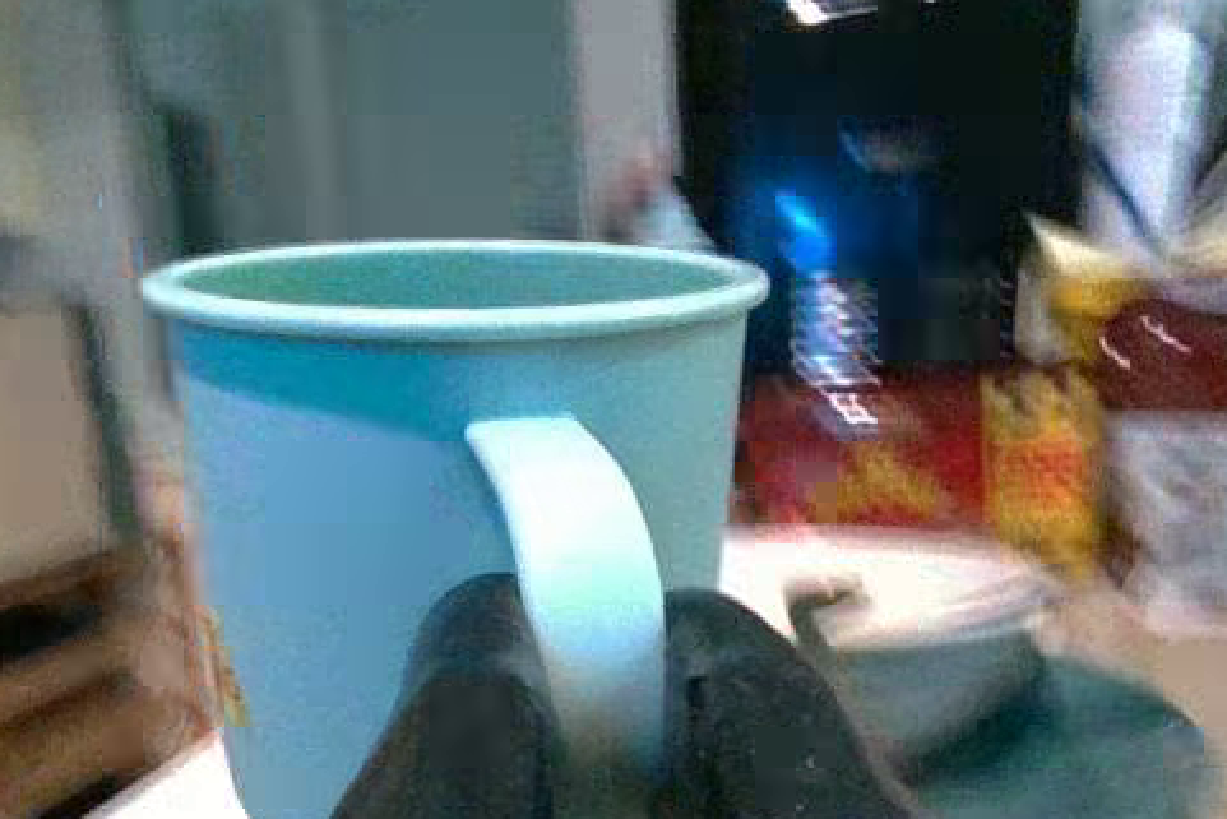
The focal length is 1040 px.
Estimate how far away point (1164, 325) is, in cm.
53.7
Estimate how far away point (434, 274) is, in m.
0.189
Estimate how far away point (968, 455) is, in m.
0.554
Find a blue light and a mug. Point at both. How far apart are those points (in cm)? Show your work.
Blue light: pixel (807, 243), depth ≈ 79.9 cm
Mug: pixel (422, 417), depth ≈ 10.7 cm
Difference across the image ≈ 32.7 cm
Depth difference = 79.9 − 10.7 = 69.2 cm
Straight-line distance = √(difference across the image² + depth difference²) = √(32.7² + 69.2²) = 76.5 cm
